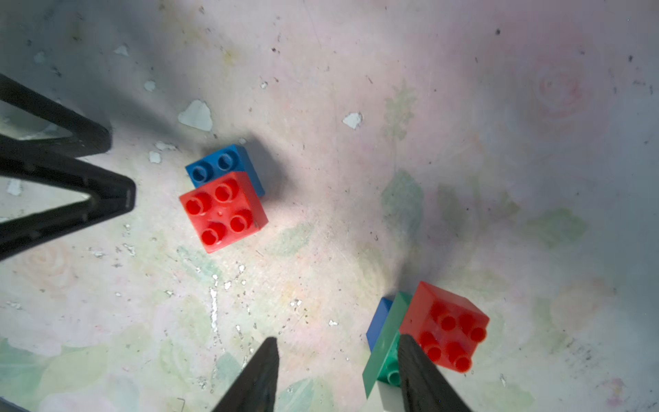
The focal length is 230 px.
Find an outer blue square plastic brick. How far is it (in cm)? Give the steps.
Location: (374, 331)
Edge pixels: (368, 344), (387, 299)
Size in the image = sqrt((387 - 368)^2 + (344 - 299)^2) = 49 px
Actual size ≈ 3.4 cm
Depth = focal length * actual size / size in the image = 230 * 3.4 / 49 = 16.0 cm
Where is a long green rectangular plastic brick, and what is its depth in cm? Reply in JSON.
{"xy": [381, 369], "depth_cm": 14.1}
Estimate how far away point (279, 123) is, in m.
0.154
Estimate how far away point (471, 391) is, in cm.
19.0
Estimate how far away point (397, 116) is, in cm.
15.7
